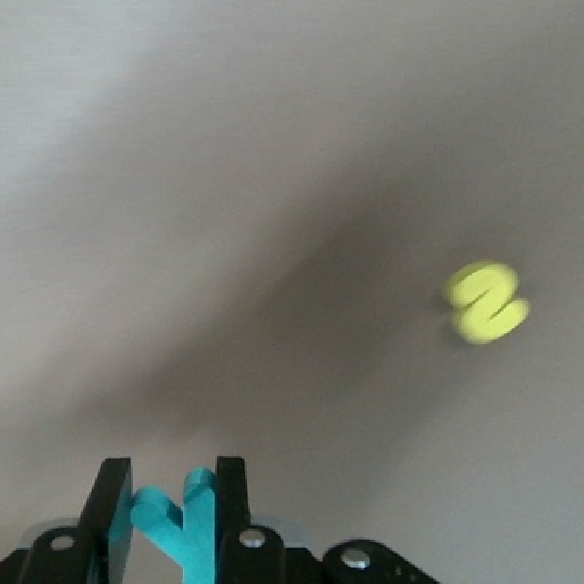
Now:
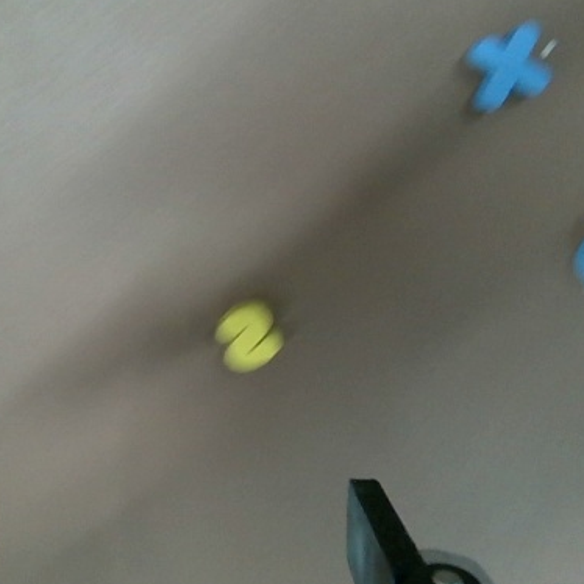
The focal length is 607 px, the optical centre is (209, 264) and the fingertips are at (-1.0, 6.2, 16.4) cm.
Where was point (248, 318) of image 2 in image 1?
[489, 280]
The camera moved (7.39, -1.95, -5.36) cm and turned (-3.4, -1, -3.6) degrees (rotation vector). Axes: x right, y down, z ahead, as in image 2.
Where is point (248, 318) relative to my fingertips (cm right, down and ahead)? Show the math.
In image 1: (489, 280)
Lens distortion: small
Without the rotation = (489, 280) rotated by (3.4, 1, 3.6) degrees = (501, 262)
Parallax in x = 501 - 248 = 253 px
Pixels from centre = 501 - 209 = 292 px
Depth = (focal length × move right - pixels from centre × move ahead) / parallax = (607 × 7.39 - 292 × (-5.36)) / 253 = (4485.73 - (-1565.12)) / 253 = 6050.85 / 253 = 23.9 cm
Right of the camera = (x - centre x) × depth / focal length = (248 - 209) × 23.9 / 607 = 1.5 cm
Down from the camera = (y - centre y) × depth / focal length = (318 - 264) × 23.9 / 607 = 2.1 cm
Offset = (right, down, depth) - fingertips = (1.5, 2.1, 23.9) - (-1.0, 6.2, 16.4) = (2.5, -4.1, 7.5) cm
Would closing now pinch that exact spot? no
